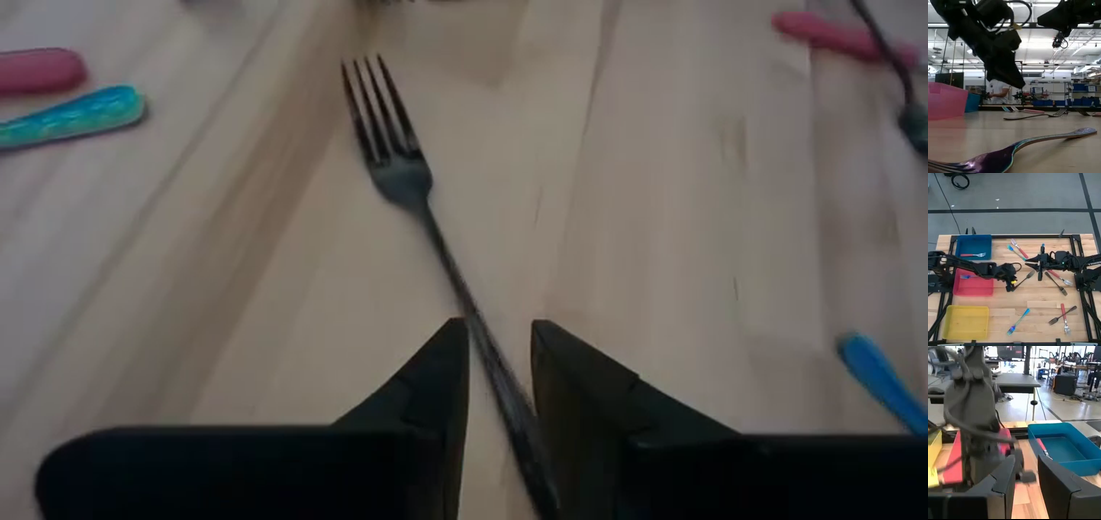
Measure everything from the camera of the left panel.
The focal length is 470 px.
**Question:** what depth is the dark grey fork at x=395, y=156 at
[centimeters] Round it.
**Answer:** It's roughly 20 centimeters from the lens.

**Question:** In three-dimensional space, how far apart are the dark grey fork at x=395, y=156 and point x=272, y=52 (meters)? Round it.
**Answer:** I'd say 0.08 meters.

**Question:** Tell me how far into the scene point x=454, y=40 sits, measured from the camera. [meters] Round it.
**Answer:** Roughly 0.24 meters from the viewpoint.

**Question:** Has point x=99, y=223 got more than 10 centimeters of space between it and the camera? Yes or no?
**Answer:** yes

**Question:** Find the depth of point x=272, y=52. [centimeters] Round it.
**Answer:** Around 22 centimeters.

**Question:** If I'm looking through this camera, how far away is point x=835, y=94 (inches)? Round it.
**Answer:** The camera is 11 inches from point x=835, y=94.

